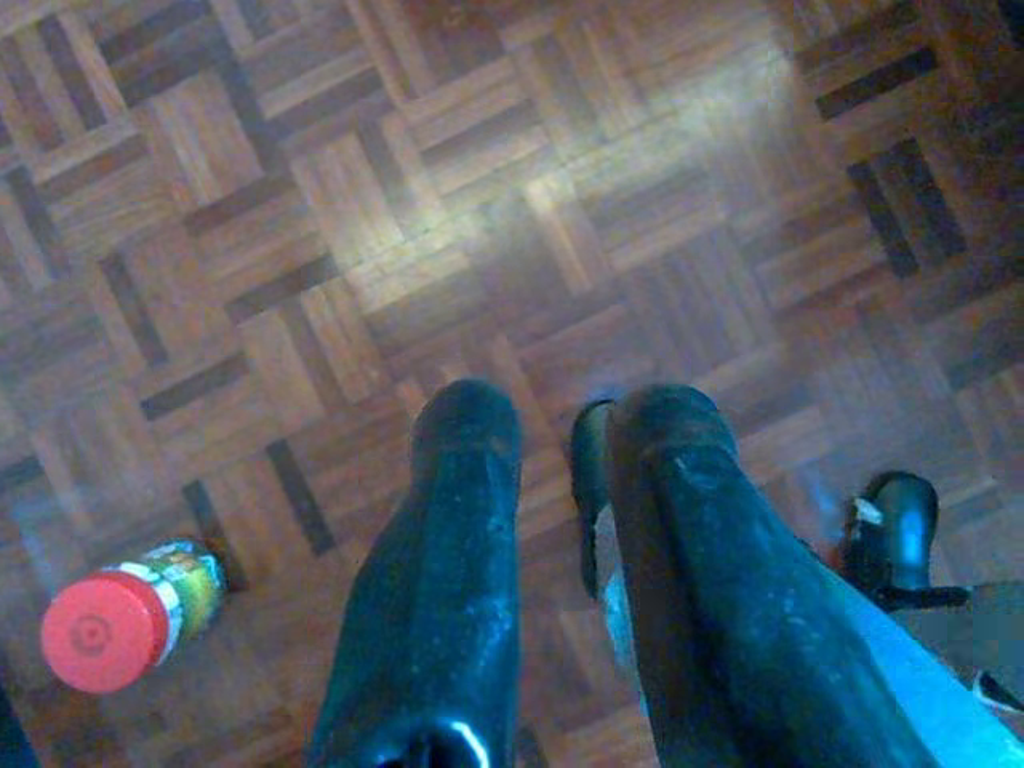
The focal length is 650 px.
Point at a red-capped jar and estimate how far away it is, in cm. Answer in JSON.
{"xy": [128, 615], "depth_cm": 55.8}
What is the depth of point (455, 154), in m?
0.666
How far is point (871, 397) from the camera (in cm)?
65.1
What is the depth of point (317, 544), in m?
0.682
